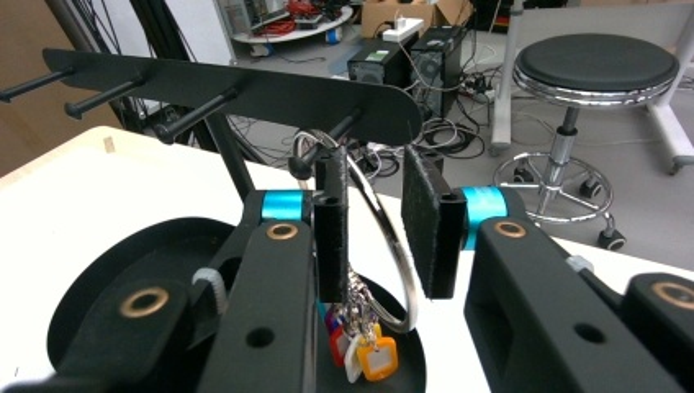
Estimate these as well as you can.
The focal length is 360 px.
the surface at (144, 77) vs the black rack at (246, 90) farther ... The surface at (144, 77).
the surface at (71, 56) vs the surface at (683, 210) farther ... The surface at (683, 210).
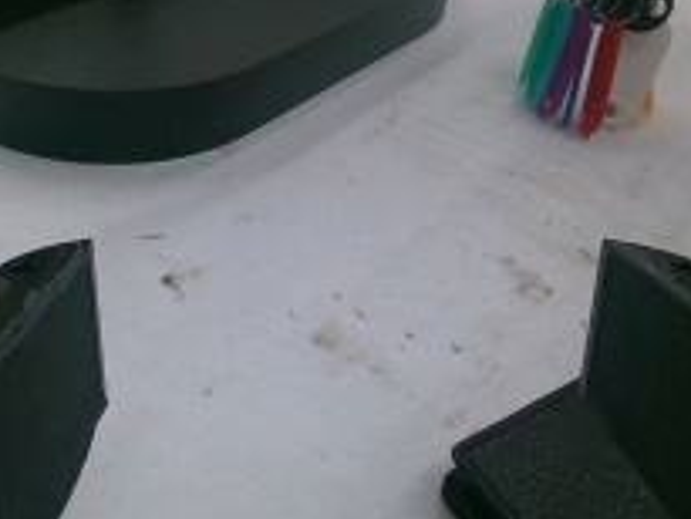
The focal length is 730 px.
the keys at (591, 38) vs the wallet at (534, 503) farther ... The keys.
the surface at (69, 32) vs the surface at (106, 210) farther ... The surface at (69, 32).
